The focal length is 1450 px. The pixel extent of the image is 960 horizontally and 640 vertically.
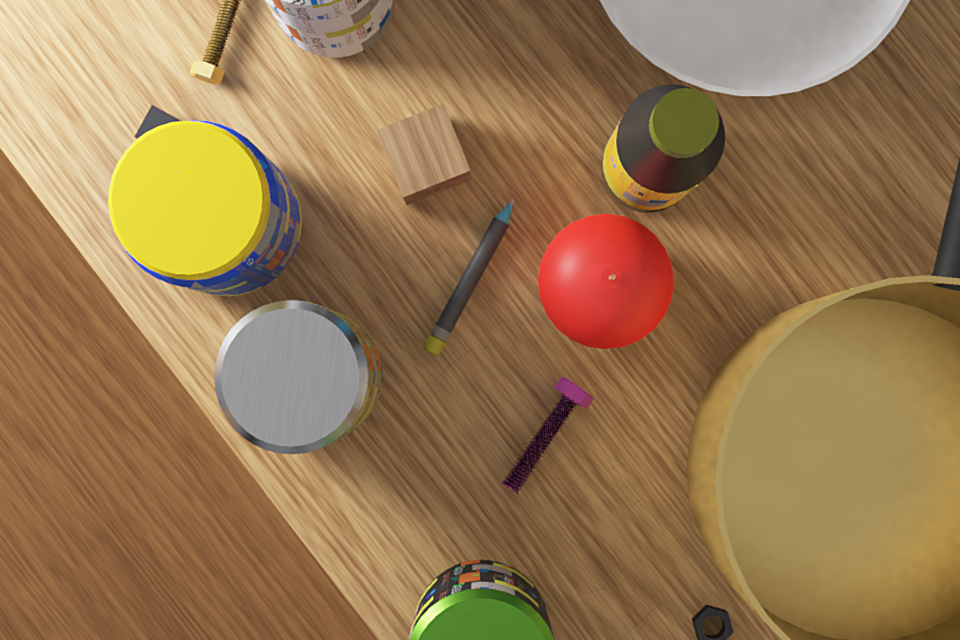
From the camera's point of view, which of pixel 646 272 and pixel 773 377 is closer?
pixel 646 272

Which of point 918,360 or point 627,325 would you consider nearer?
point 627,325

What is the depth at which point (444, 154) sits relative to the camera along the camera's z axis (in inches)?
30.14

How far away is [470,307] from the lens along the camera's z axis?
802mm

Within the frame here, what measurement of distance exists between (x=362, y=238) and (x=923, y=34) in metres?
0.333

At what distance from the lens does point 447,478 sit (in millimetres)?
799

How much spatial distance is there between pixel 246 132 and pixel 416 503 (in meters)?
0.227

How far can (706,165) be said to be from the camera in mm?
688

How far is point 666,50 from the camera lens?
30.82 inches

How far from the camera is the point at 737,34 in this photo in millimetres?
801

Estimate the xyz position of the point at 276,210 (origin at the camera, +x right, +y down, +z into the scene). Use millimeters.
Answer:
(-99, -54, 706)

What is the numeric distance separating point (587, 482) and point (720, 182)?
0.598 ft

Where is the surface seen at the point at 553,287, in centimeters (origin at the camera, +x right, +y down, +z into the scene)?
(3.8, -1.7, 74.8)

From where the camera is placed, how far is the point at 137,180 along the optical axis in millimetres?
688

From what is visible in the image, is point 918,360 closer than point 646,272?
No

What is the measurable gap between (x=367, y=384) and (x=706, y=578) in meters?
0.235

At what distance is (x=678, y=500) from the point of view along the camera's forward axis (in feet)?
2.619
